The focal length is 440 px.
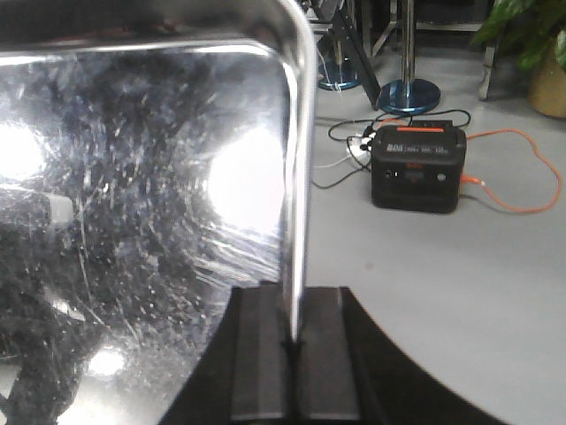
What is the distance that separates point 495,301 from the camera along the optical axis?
1045 mm

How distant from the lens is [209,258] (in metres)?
0.188

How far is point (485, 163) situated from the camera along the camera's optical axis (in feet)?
4.491

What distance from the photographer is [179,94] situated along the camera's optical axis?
204 millimetres

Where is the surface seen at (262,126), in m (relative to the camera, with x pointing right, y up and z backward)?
(-0.009, 0.030, -0.185)

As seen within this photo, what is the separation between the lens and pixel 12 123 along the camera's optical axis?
220mm

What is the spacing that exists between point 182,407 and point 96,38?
192 mm

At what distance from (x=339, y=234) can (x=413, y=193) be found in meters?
0.360

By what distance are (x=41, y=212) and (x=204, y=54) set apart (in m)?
0.111

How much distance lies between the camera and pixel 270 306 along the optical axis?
0.369 ft

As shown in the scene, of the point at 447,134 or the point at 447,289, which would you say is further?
the point at 447,134

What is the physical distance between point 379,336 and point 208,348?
0.125ft

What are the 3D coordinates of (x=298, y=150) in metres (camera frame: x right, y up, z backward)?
(0.005, 0.017, -0.152)

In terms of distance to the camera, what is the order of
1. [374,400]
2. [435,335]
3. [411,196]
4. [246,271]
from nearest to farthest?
[374,400] → [246,271] → [435,335] → [411,196]

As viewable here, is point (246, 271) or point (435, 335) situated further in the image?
point (435, 335)

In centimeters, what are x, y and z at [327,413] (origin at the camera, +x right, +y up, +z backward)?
(0.9, -4.1, -8.5)

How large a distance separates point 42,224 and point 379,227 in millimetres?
1166

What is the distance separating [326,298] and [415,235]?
3.766ft

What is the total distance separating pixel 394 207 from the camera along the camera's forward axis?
4.796ft

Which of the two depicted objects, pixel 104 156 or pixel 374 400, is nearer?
pixel 374 400

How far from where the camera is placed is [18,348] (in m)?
0.214

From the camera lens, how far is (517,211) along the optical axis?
3.716 feet

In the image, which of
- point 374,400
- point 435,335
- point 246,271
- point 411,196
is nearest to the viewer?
point 374,400
